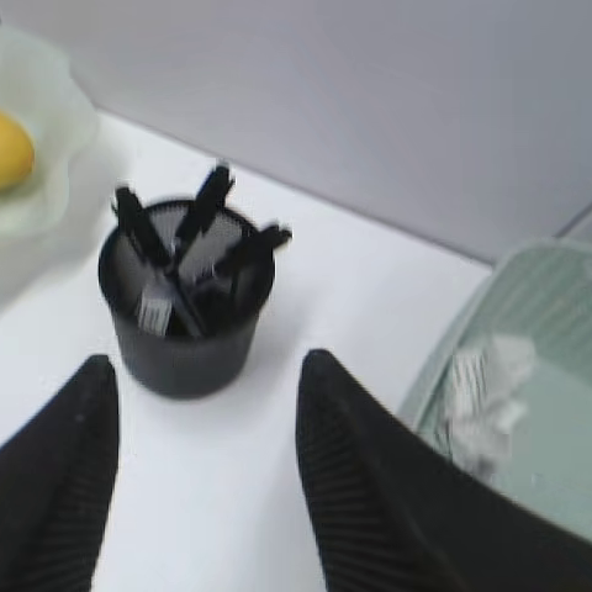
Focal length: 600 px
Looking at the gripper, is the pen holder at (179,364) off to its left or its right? Pretty sure it's left.
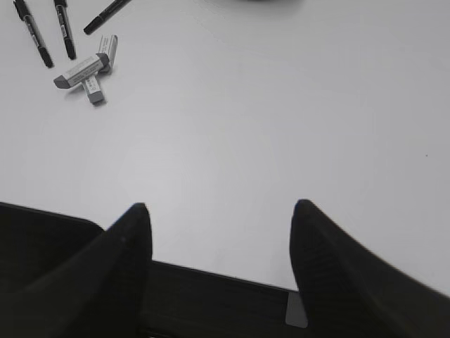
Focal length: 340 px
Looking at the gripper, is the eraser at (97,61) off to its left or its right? Pretty sure it's left.
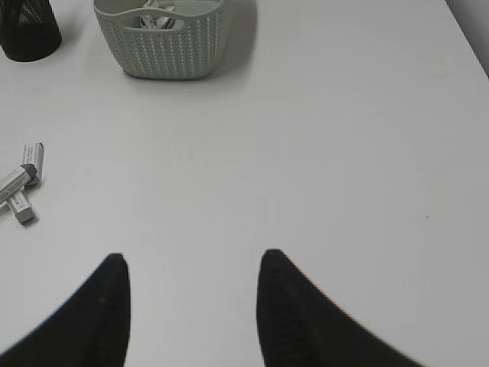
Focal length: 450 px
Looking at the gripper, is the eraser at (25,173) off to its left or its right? Pretty sure it's left.
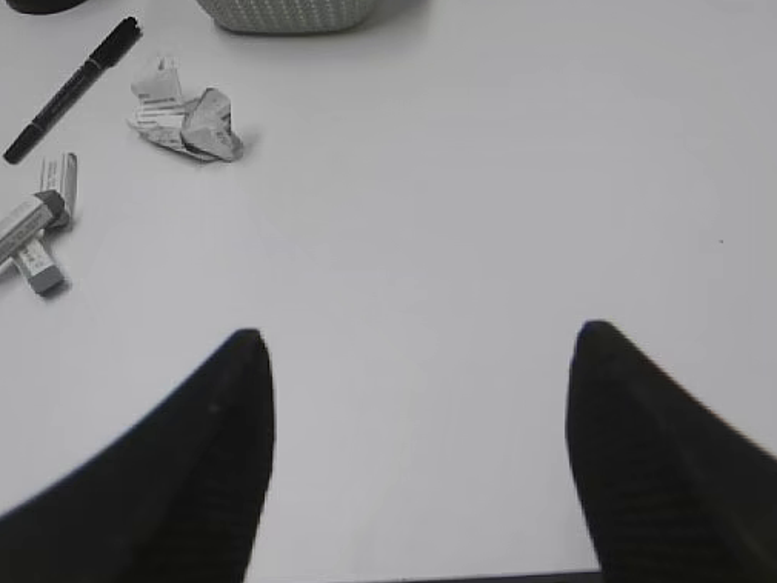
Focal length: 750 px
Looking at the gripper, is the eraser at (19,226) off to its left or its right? Pretty sure it's left.
